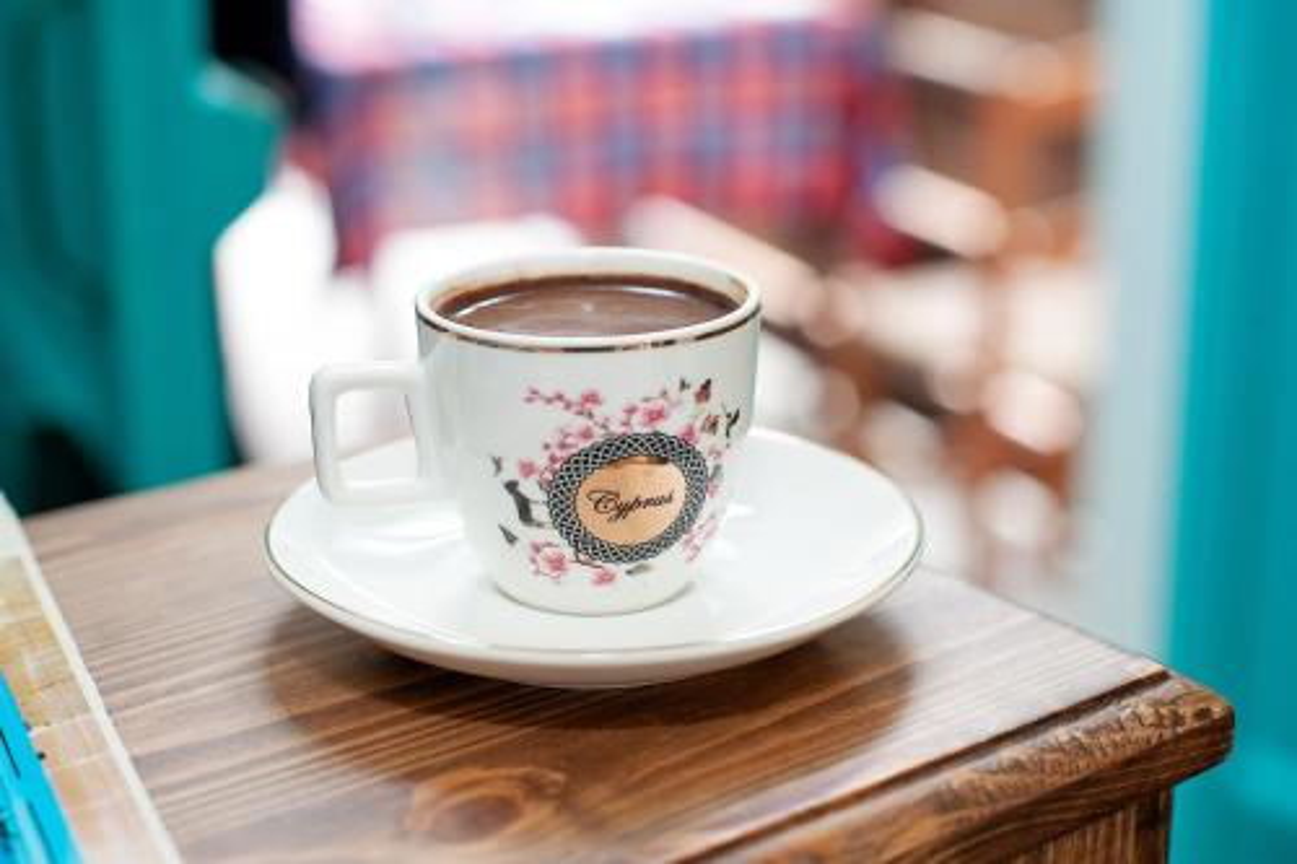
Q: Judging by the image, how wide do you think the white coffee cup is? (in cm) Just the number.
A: 6.2
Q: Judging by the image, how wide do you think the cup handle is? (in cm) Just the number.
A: 2.2
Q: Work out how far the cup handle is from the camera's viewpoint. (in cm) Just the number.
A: 50.2
